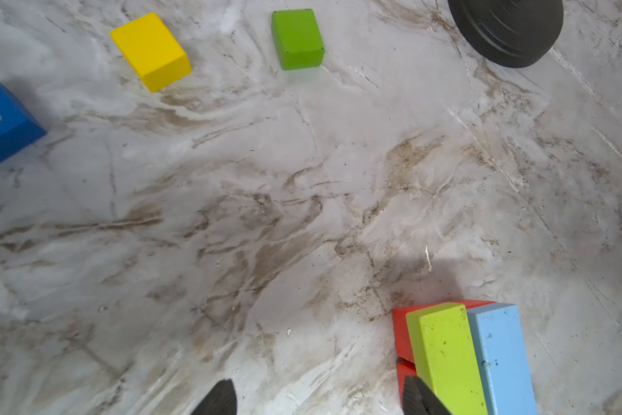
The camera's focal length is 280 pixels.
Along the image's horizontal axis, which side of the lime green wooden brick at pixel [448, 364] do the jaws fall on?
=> left
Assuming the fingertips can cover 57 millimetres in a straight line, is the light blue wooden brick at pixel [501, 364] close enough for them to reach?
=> No.
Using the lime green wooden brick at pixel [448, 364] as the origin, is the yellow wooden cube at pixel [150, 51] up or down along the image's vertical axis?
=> up
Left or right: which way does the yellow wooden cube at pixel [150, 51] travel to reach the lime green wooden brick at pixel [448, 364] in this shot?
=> right
